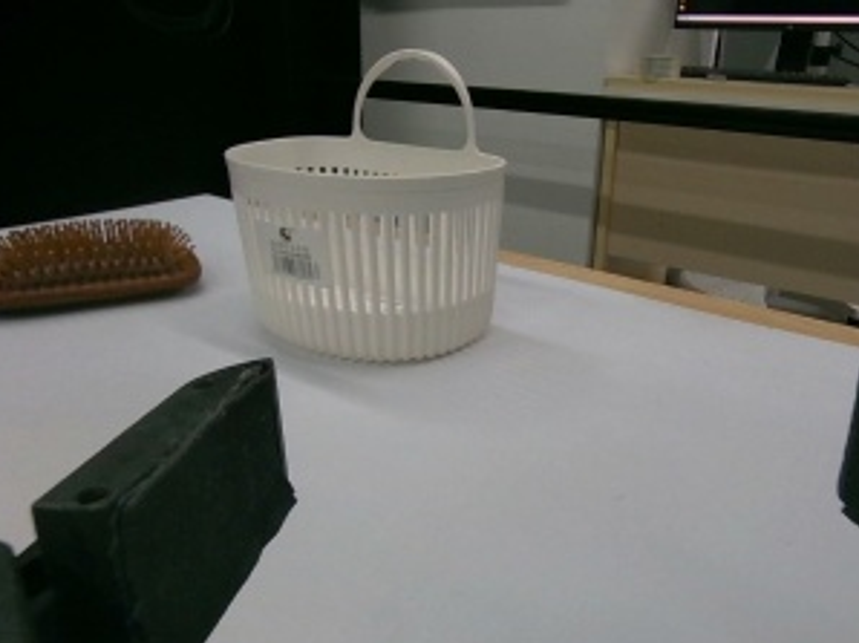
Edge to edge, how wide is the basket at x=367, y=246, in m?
Looks like 0.145 m.
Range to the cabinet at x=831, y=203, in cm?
It's 128.5 cm away.
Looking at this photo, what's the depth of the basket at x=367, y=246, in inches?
The depth is 12.1 in.
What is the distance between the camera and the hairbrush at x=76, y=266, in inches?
I'd say 15.7 in.
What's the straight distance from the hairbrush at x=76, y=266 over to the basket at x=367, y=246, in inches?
About 8.9 in, straight-line.
